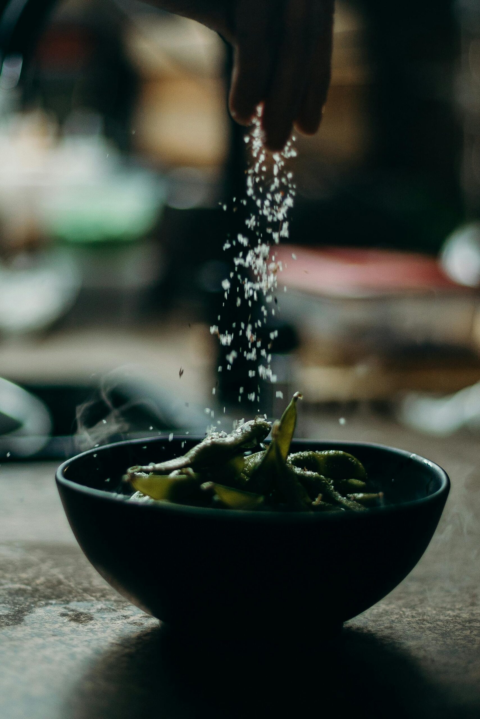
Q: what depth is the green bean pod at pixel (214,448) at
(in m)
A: 0.451 meters
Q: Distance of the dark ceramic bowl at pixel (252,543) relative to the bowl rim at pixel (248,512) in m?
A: 0.012 meters
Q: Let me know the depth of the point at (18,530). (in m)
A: 0.586 meters
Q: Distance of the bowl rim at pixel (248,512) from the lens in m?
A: 0.392 meters
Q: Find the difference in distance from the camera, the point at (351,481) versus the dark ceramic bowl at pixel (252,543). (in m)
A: 0.082 meters
